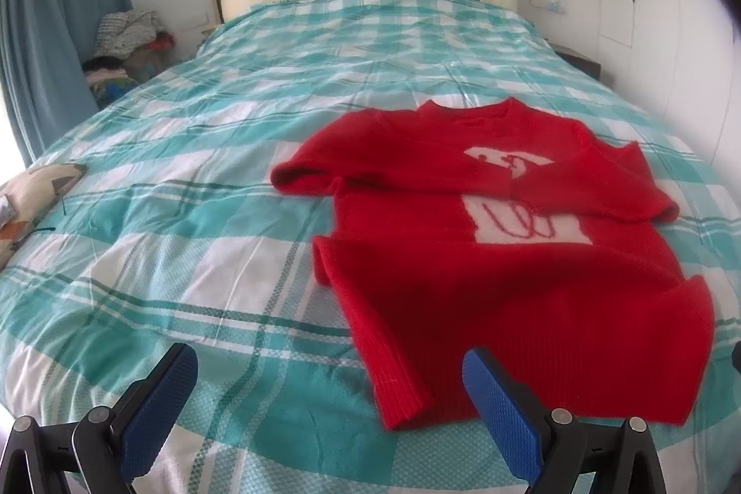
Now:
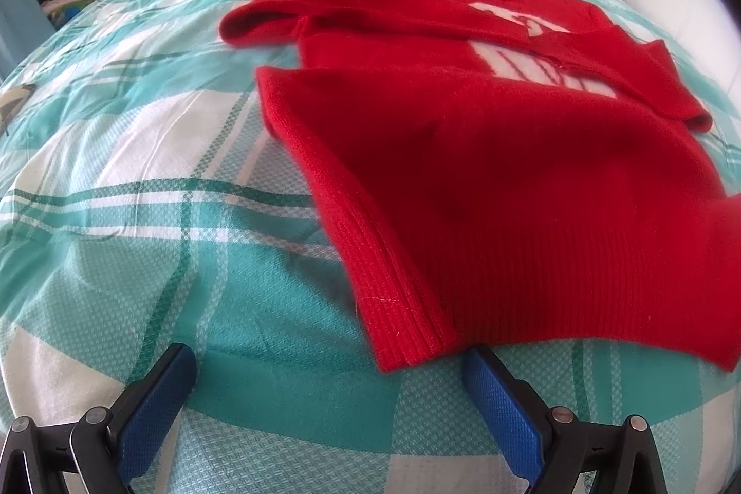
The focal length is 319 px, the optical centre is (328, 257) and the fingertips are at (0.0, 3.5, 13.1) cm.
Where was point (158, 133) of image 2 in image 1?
[233, 273]
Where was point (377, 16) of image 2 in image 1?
[392, 177]
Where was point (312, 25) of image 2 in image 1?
[344, 184]
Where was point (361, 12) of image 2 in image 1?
[380, 173]
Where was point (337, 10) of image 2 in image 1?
[363, 171]
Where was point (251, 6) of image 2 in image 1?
[295, 162]
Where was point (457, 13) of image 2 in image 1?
[455, 164]
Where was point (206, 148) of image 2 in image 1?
[271, 291]
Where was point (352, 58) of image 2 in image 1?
[373, 220]
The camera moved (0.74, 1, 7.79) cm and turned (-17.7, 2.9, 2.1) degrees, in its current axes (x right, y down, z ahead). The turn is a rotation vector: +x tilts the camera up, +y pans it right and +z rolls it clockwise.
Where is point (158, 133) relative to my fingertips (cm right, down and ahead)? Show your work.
Same point in image 1: (233, 273)
Lens distortion: too large to triangulate
Depth by eye ≈ 16.0 cm
Right of the camera ≈ -10.1 cm
Down from the camera ≈ -7.4 cm
Offset = (right, down, depth) − fingertips = (-10.1, -7.4, 16.0) − (0.0, 3.5, 13.1) = (-10.1, -10.9, 2.9) cm
If I closed now, would that point be between the fingertips? no
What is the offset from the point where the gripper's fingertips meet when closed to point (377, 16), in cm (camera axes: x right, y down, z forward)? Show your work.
Same point in image 1: (392, 177)
Lens distortion: too large to triangulate
Depth by eye ≈ 18.0 cm
Right of the camera ≈ 3.6 cm
Down from the camera ≈ -17.4 cm
Offset = (right, down, depth) − fingertips = (3.6, -17.4, 18.0) − (0.0, 3.5, 13.1) = (3.6, -20.9, 4.9) cm
If I closed now, would that point be between the fingertips? no
